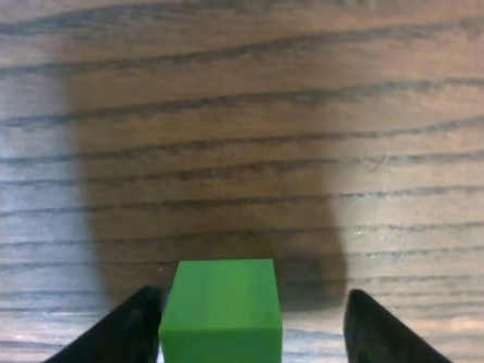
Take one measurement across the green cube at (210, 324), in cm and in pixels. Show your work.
Real size: about 2.5 cm
Edge pixels: (160, 324), (282, 324)
Apparent size = 282 - 160 = 122 px
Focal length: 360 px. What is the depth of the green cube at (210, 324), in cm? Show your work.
Depth = focal length * real size / apparent size = 360 * 2.5 / 122 = 7.4 cm
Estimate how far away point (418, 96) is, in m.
0.088
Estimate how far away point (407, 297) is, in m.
0.108
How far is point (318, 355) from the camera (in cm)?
11.5
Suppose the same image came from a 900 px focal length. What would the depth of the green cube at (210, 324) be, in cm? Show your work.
Depth = focal length * real size / apparent size = 900 * 2.5 / 122 = 18.4 cm
